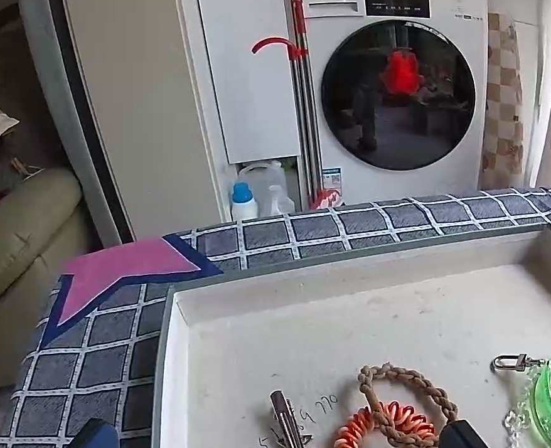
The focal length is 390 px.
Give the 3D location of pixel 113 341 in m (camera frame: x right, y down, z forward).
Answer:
(-0.120, 0.082, 0.257)

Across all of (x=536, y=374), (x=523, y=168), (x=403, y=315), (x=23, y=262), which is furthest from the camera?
(x=523, y=168)

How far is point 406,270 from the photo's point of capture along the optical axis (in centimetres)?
25.7

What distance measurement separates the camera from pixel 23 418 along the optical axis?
7.83 inches

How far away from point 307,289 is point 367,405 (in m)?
0.091

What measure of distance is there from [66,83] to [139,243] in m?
0.688

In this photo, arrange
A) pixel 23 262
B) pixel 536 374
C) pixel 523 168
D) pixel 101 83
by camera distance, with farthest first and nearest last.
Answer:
pixel 523 168, pixel 101 83, pixel 23 262, pixel 536 374

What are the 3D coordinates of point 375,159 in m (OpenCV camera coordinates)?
(0.318, -0.216, 1.217)

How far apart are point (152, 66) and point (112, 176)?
0.303 m

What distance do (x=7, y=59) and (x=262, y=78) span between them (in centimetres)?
87.9

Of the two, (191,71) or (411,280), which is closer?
(411,280)

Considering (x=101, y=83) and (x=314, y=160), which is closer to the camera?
(x=101, y=83)

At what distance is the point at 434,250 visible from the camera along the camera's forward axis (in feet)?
0.833

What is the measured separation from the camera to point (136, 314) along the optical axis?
0.279 metres

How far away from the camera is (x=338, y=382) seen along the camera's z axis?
0.652ft

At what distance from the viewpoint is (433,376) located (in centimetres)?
19.1

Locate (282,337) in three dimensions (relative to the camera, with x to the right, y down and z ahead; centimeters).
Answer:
(0.4, 7.1, 23.4)

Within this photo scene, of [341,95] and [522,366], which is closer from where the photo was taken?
[522,366]

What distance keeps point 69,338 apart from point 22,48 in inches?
49.40

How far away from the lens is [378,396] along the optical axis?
18.6 cm

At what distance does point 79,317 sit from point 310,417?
211 millimetres

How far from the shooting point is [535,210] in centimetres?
33.9

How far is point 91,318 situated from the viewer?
0.284 meters
